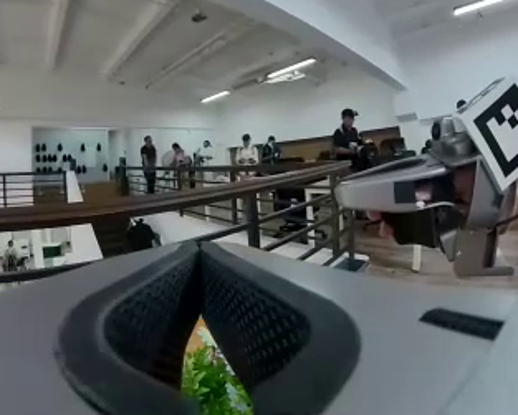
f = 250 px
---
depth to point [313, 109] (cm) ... 566
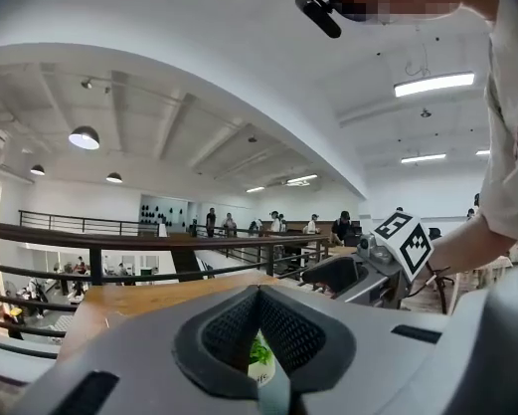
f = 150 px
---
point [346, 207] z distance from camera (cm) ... 517
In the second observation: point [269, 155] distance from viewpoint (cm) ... 476
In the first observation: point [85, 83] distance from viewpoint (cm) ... 461
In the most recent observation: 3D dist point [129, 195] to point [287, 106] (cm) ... 623
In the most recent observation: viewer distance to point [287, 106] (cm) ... 167
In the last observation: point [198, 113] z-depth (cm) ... 327
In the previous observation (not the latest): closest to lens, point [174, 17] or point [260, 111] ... point [174, 17]
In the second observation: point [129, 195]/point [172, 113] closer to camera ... point [172, 113]
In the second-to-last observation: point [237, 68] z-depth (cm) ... 552
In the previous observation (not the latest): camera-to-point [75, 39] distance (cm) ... 317
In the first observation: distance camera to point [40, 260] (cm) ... 513
